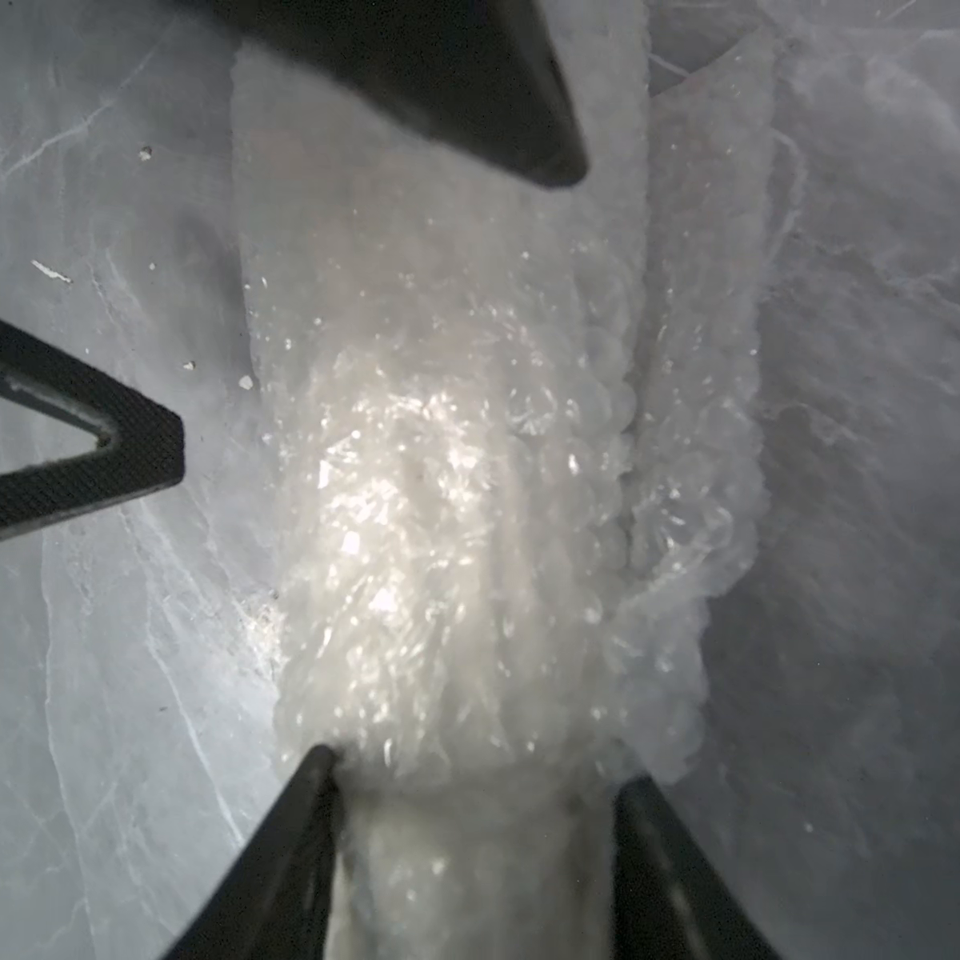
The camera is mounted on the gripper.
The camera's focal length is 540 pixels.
I need to line up with the bubble wrap at (392, 498). How far sideways? Use a full sentence.
The arm's lateral step to align the jaws with the bubble wrap at (392, 498) is 1.0 centimeters to the left.
For pointing straight at the bubble wrap at (392, 498), is the needed shift up or down in the camera frame? Use a full sentence.
To point straight at the bubble wrap at (392, 498), the robot's hand shifts in its camera picture up.
What's the range from the camera to the bubble wrap at (392, 498)? Use a full sentence.
The bubble wrap at (392, 498) has a depth from the camera of 8.6 centimeters.
